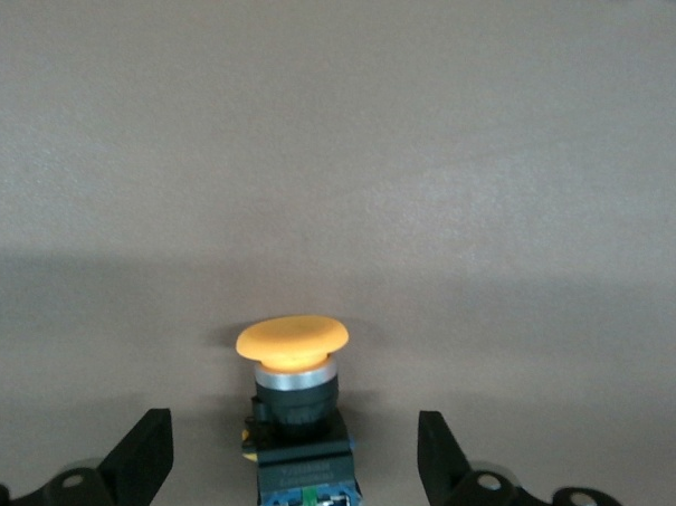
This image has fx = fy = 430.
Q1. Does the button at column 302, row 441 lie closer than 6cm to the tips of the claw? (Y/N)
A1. Y

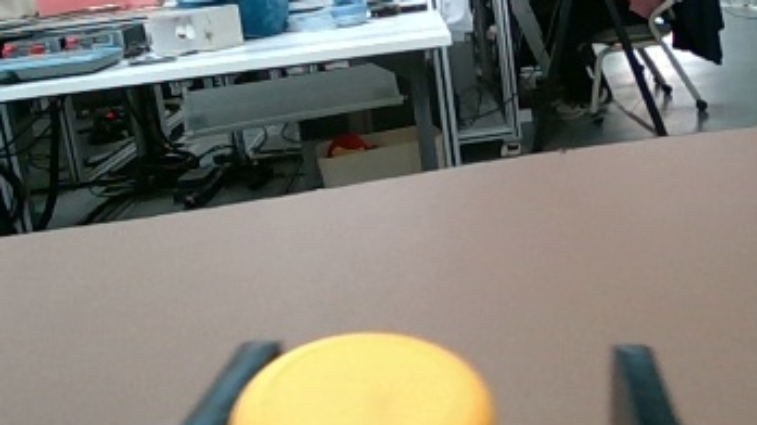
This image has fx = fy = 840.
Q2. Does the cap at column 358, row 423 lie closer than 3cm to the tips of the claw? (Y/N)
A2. N

